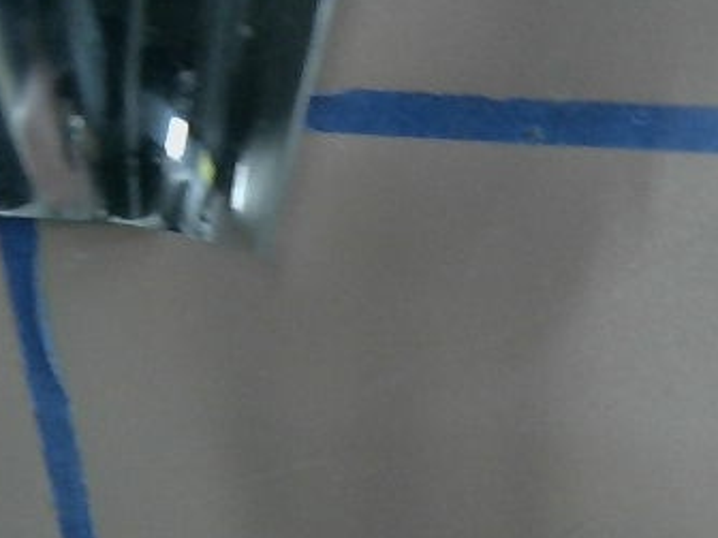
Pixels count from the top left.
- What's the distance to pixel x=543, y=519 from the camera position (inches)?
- I'd say 9.8 in.
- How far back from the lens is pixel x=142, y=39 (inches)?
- Roughly 7.6 in.
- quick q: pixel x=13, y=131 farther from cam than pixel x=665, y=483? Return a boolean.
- false
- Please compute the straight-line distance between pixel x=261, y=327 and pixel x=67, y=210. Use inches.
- The distance is about 2.0 in.
